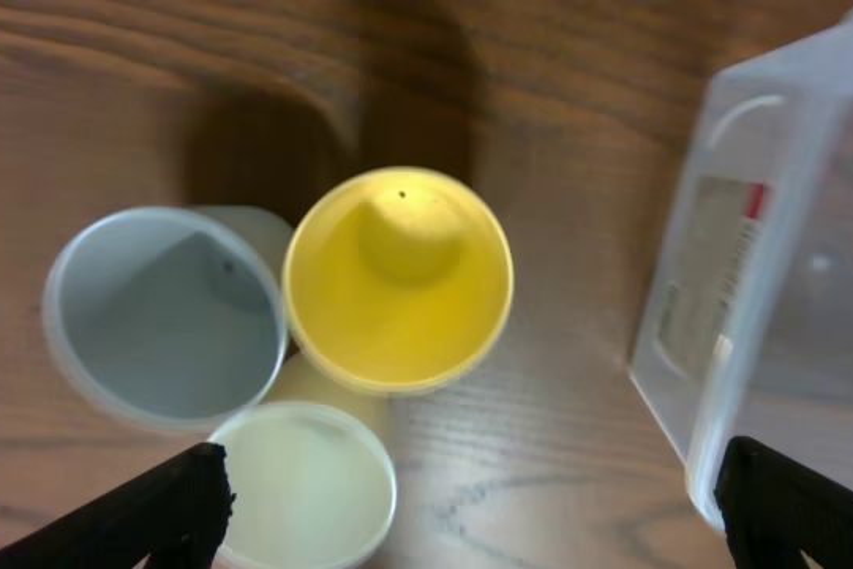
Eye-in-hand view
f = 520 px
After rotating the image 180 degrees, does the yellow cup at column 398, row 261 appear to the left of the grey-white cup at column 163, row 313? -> yes
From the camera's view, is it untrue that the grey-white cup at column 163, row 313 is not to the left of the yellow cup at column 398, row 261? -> yes
